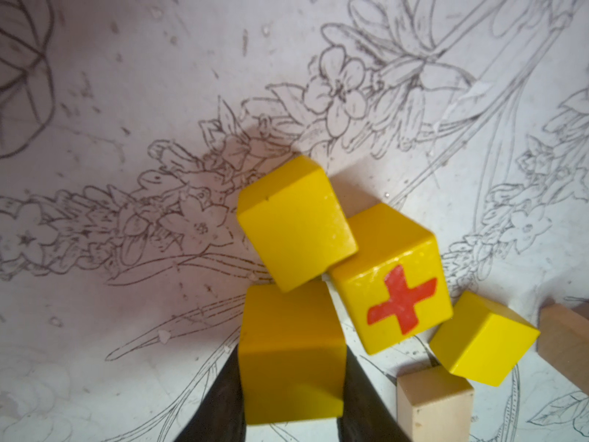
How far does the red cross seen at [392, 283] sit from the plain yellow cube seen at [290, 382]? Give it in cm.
About 4.1 cm.
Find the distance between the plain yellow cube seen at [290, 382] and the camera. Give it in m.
It's about 0.074 m away.
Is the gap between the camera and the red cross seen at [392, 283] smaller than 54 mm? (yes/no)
No
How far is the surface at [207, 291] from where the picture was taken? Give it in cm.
Estimated at 9.4 cm.
